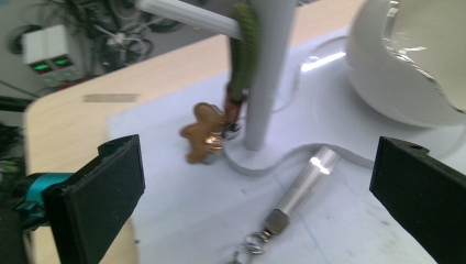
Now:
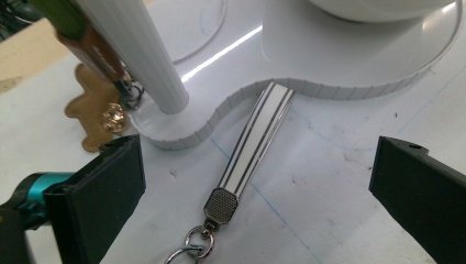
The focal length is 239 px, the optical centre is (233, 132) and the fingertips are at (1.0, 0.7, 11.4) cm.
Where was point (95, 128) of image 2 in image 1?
[198, 147]
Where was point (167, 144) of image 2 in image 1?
[246, 171]
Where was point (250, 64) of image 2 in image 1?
[309, 130]
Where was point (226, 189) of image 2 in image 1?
[282, 211]
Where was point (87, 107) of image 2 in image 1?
[196, 132]
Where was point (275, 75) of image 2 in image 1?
[327, 141]
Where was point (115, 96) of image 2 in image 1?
[218, 128]
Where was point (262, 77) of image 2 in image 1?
[318, 140]
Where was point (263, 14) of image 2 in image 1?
[323, 98]
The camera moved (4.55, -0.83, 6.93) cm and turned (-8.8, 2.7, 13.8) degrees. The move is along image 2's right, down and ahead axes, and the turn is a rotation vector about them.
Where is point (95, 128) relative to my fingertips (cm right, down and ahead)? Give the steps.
Match in image 1: (198, 147)
Lens distortion: small
Corrected for the turn = (198, 147) rotated by (8.8, -2.7, -13.8) degrees = (187, 120)
Parallax in x = 187 − 95 = 92 px
Pixels from centre = 187 − 233 = -46 px
Depth = (focal length × move right − pixels from centre × move ahead) / parallax = (239 × 4.55 − (-46) × 6.93) / 92 = (1087.45 − (-318.78)) / 92 = 1406.23 / 92 = 15.3 cm
Right of the camera = (x − centre x) × depth / focal length = (95 − 233) × 15.3 / 239 = -8.8 cm
Down from the camera = (y − centre y) × depth / focal length = (128 − 132) × 15.3 / 239 = -0.3 cm
From the fingertips = (right, down, depth) − fingertips = (-8.8, -0.3, 15.3) − (1.0, 0.7, 11.4) = (-9.8, -1.0, 3.9) cm
Would the fingertips close on that exact spot? no
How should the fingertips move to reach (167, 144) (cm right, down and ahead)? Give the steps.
Match in image 1: (246, 171)
Lens distortion: small
Corrected for the turn = (246, 171) rotated by (8.8, -2.7, -13.8) degrees = (239, 131)
Parallax in x = 239 − 167 = 72 px
Pixels from centre = 239 − 233 = 6 px
Depth = (focal length × move right − pixels from centre × move ahead) / parallax = (239 × 4.55 − 6 × 6.93) / 72 = (1087.45 − 41.58) / 72 = 1045.87 / 72 = 14.5 cm
Right of the camera = (x − centre x) × depth / focal length = (167 − 233) × 14.5 / 239 = -4.0 cm
Down from the camera = (y − centre y) × depth / focal length = (144 − 132) × 14.5 / 239 = 0.7 cm
From the fingertips = (right, down, depth) − fingertips = (-4.0, 0.7, 14.5) − (1.0, 0.7, 11.4) = (-5.0, 0.0, 3.1) cm
Would the fingertips close on that exact spot? no
